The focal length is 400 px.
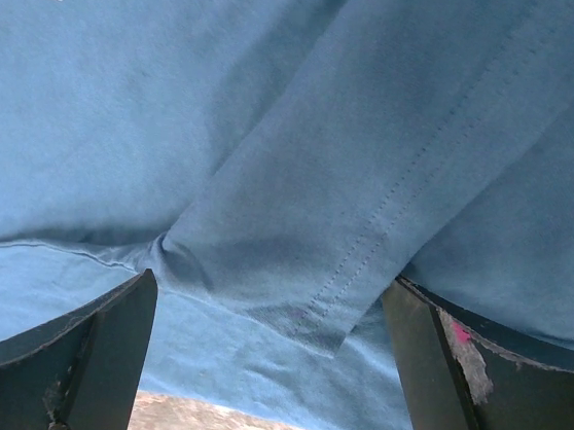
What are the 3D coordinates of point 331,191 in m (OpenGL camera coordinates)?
(0.015, 0.008, -0.134)

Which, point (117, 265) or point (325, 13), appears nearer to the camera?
point (325, 13)

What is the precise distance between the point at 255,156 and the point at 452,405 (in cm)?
9.3

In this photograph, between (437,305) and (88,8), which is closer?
(437,305)

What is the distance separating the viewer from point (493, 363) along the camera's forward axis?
0.076 m

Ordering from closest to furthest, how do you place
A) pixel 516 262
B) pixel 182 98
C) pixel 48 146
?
1. pixel 516 262
2. pixel 182 98
3. pixel 48 146

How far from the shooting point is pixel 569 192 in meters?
0.115

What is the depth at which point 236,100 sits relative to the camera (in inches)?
5.69

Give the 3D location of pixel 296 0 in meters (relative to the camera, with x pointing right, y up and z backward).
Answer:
(0.003, 0.064, -0.122)

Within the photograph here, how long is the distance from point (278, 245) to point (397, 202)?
0.148ft

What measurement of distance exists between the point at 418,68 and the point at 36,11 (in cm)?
14.9

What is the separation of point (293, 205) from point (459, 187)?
0.053 meters

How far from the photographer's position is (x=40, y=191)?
0.212 meters

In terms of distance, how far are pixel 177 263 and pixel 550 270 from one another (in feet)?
0.434

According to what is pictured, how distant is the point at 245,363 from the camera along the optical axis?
0.697 feet

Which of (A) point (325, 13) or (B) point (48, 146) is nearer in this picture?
(A) point (325, 13)

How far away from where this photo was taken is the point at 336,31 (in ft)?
0.381

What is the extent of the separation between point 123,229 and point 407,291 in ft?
0.469

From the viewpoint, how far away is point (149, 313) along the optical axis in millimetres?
139

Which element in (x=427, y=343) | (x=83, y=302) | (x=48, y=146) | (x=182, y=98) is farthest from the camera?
(x=83, y=302)

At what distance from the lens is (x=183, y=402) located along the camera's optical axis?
0.264 metres

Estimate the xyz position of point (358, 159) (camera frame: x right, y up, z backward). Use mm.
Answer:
(22, 17, -127)

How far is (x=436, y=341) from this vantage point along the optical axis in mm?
101
